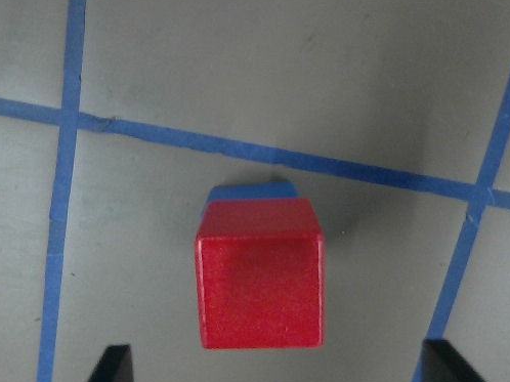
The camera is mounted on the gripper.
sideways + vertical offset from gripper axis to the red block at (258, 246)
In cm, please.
The sideways and vertical offset from the gripper's axis to the red block at (258, 246) is 0.4 cm left and 3.1 cm up.
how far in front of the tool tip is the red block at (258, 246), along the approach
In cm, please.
Along the tool axis, the red block at (258, 246) sits beyond the tool tip by 2.4 cm.
